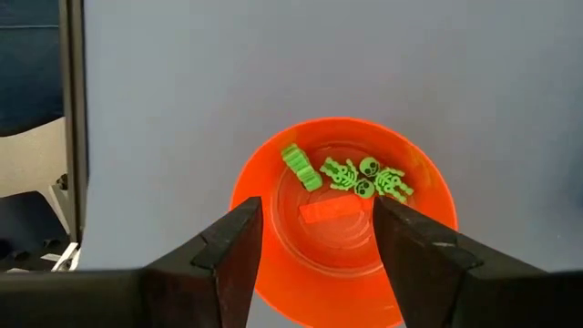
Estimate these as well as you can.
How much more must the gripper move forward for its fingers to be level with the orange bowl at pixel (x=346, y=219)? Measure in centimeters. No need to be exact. 7 centimeters
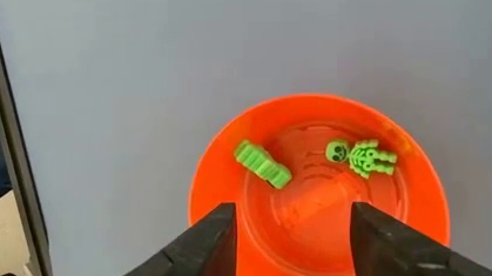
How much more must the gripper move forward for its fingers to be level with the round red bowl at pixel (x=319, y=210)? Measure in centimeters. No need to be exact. 9 centimeters
